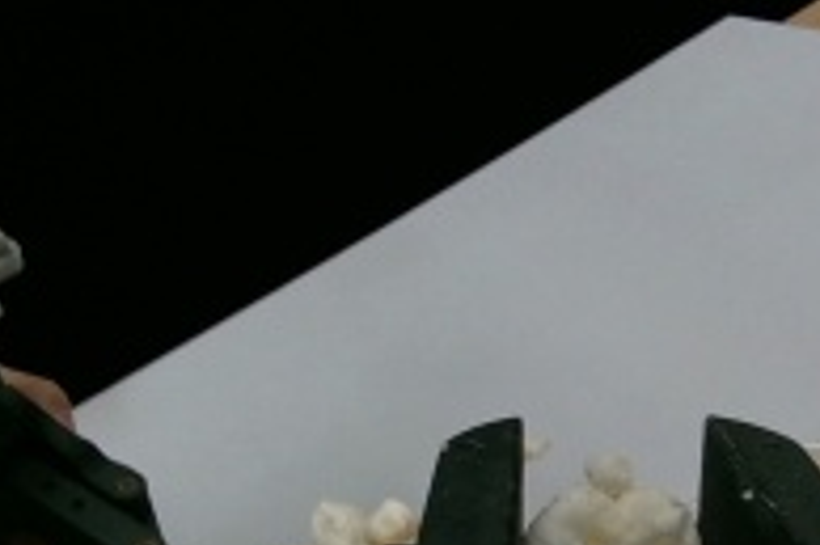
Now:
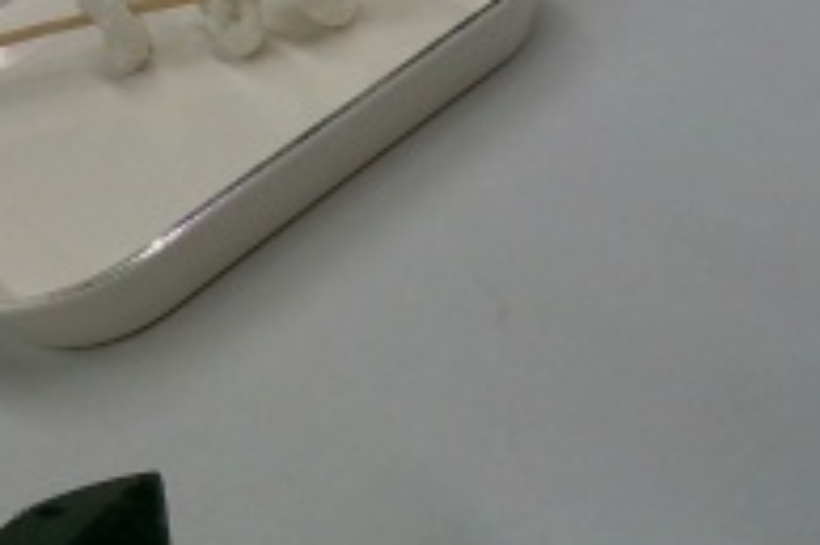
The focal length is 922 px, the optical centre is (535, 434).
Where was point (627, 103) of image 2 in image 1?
out of view
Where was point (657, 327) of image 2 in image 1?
out of view
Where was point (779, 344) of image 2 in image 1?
out of view
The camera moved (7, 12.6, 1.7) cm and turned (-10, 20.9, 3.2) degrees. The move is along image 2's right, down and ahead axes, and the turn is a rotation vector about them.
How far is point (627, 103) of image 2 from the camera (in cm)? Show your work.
In image 1: out of view, so can't triangulate
Depth by eye ≈ 19.1 cm
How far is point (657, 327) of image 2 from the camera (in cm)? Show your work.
In image 1: out of view, so can't triangulate
Depth by eye ≈ 15.4 cm
